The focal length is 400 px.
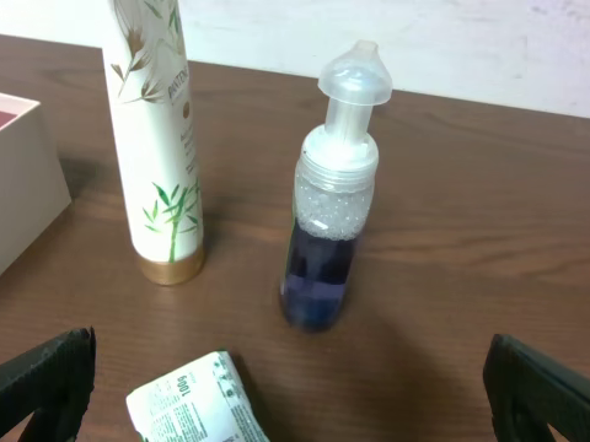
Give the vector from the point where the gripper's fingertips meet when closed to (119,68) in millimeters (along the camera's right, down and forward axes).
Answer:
(-76, -103, 80)

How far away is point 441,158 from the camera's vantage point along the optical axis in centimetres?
46.0

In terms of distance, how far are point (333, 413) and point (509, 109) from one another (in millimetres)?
535

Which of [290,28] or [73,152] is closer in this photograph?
[73,152]

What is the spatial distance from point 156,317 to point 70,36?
0.51 m

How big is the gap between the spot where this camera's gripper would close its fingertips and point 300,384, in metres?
0.16

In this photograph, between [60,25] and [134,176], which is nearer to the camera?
[134,176]

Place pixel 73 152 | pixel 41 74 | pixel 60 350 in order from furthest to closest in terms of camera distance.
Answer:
pixel 41 74, pixel 73 152, pixel 60 350

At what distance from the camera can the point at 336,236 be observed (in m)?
0.21

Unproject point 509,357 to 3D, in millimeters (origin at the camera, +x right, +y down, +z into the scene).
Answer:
(46, 30, 86)

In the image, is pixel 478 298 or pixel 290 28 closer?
pixel 478 298

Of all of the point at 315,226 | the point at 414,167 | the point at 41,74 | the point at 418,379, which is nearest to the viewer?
the point at 315,226

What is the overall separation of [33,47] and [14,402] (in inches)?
25.40

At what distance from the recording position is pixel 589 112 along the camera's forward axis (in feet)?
1.95

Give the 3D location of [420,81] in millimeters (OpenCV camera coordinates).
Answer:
(184, -204, 585)

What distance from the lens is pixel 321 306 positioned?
0.25 metres

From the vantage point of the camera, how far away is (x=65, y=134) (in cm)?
40.6

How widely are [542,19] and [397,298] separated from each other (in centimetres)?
46.0

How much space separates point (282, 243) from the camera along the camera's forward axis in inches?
12.97

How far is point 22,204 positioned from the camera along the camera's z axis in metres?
0.28

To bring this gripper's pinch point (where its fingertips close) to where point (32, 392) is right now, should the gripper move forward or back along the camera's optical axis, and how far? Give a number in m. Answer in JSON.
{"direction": "back", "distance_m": 0.021}

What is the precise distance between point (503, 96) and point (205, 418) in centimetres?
59.9

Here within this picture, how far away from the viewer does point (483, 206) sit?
0.40 meters

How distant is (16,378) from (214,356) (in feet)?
0.51

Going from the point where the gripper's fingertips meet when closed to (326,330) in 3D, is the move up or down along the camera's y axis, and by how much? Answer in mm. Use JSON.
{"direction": "down", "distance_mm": 41}

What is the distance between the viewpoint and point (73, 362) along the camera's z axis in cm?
8.7

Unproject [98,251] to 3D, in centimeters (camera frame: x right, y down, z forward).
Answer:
(-14.9, 2.3, 30.0)
